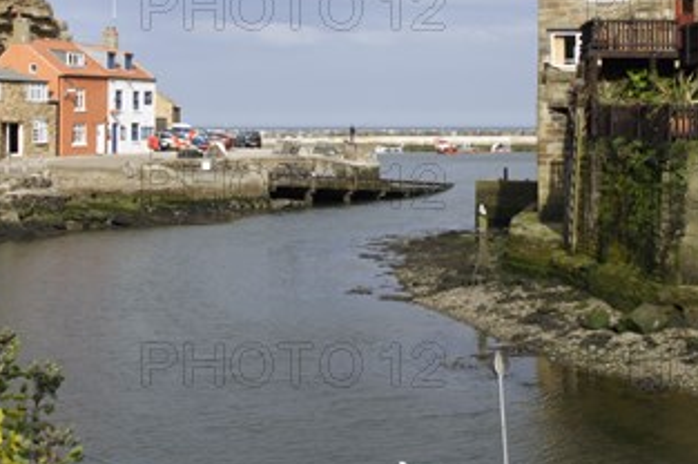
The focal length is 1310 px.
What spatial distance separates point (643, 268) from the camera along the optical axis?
119 feet

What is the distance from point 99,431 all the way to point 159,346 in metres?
9.91

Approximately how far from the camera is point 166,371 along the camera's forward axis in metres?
33.5

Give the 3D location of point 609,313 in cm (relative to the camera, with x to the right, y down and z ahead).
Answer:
(721, 225, 3605)

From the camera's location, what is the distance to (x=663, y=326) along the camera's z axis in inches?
1309

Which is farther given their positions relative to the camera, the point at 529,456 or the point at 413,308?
the point at 413,308

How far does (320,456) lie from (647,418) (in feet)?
23.6

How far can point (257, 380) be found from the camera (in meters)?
32.5

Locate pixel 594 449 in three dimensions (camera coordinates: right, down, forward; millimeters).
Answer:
(4816, 4269, 25574)

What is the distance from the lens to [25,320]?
4049cm

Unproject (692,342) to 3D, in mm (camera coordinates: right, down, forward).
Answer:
(8336, 2680, 31628)

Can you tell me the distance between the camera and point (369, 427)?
27.6 metres

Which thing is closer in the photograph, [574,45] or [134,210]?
[574,45]

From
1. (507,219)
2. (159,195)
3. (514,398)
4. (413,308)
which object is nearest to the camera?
(514,398)

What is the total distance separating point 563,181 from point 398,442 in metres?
24.1

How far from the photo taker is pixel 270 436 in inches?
1057

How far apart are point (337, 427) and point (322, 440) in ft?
3.93

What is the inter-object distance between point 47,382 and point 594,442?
22.2 meters

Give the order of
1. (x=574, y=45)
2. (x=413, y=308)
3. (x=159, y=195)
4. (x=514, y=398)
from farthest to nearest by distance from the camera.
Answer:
1. (x=159, y=195)
2. (x=574, y=45)
3. (x=413, y=308)
4. (x=514, y=398)

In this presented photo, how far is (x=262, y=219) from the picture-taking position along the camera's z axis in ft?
251

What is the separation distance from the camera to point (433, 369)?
3338 cm

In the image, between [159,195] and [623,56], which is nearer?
[623,56]

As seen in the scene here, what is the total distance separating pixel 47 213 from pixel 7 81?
545 inches
